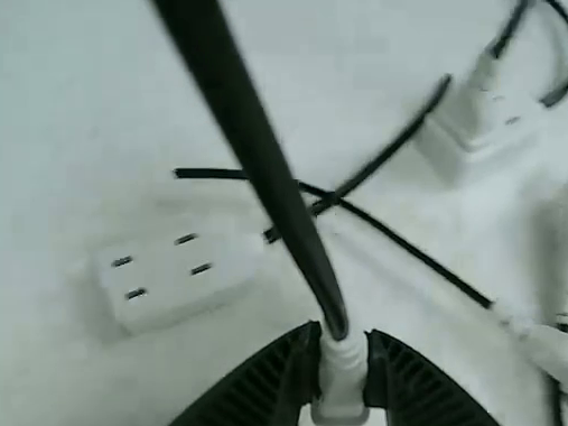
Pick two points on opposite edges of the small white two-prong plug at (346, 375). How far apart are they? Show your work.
Physical size ~ 1.2 cm
Endpoints: (318, 375), (366, 375)
Apparent size = 366 - 318 = 48 px
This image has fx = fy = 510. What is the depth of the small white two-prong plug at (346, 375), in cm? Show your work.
Distance = focal length * physical size / apparent size = 510 * 1.2 / 48 = 12.8 cm
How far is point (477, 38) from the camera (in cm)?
27.0
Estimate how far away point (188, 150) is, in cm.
22.6
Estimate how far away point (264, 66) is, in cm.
25.1
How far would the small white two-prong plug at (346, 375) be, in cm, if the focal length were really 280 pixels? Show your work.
Distance = focal length * physical size / apparent size = 280 * 1.2 / 48 = 7.0 cm
